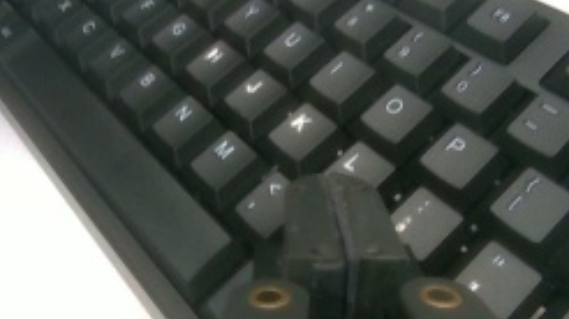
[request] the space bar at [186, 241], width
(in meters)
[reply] 0.016 m
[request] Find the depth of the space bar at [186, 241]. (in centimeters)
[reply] 12.1 cm
